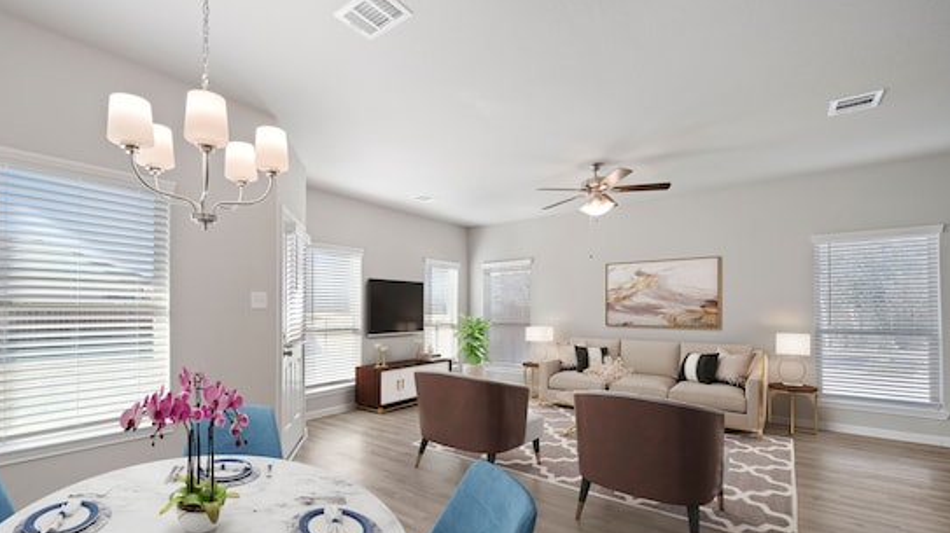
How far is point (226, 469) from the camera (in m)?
1.637
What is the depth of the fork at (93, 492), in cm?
143.1
